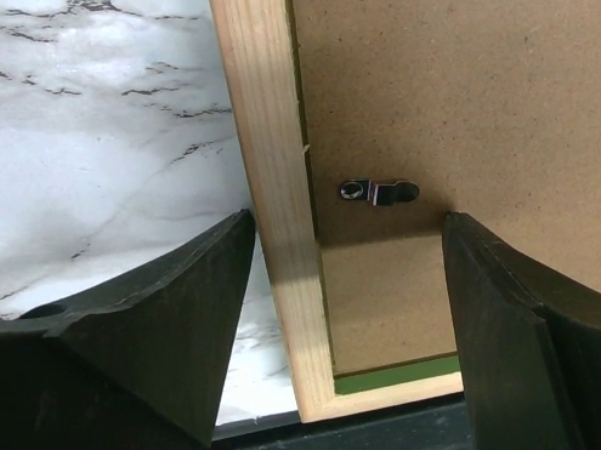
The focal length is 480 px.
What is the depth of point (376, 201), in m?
0.146
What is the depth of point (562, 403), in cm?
6.2
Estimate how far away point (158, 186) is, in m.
0.139
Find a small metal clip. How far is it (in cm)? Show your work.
Position in the image: (383, 194)
Edges: (340, 190), (417, 194)
Apparent size = √((417 − 340)² + (194 − 190)²) = 77 px
Real size ≈ 2.4 cm
Distance from the camera = focal length × real size ÷ apparent size = 480 × 2.4 ÷ 77 = 15.0 cm
